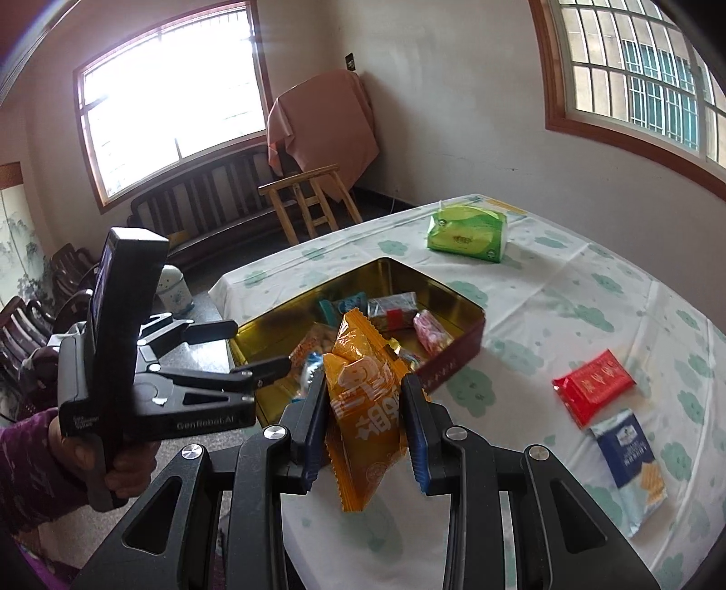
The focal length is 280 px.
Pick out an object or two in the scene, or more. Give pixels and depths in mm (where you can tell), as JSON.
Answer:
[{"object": "cloud-print table", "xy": [567, 295], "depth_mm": 335}, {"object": "red packet", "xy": [595, 381], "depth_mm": 209}, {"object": "orange crinkled snack bag", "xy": [368, 386], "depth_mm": 95}, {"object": "blue-and-white cracker pack", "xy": [629, 454]}]

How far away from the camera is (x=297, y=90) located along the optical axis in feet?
5.333

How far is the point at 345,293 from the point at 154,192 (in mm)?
2710

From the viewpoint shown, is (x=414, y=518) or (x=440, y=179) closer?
(x=414, y=518)

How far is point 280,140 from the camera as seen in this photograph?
6.044 ft

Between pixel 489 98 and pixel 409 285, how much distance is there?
4.528 ft

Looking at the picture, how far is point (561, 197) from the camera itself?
0.978m

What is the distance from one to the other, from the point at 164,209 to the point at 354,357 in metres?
2.866

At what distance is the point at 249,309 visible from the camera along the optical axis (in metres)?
0.416

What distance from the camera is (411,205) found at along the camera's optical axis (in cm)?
211.9

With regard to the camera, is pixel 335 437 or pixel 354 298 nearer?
pixel 335 437

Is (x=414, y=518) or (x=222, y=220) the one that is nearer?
(x=414, y=518)

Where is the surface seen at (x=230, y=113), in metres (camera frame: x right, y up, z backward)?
(-1.335, 1.944, -2.061)

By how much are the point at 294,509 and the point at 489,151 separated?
1633 millimetres

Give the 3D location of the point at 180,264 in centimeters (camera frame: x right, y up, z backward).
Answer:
(-148.6, 35.0, -189.7)

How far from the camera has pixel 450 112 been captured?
1.317m

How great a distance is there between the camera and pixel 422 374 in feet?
0.756

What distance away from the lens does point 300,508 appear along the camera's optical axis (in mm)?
184
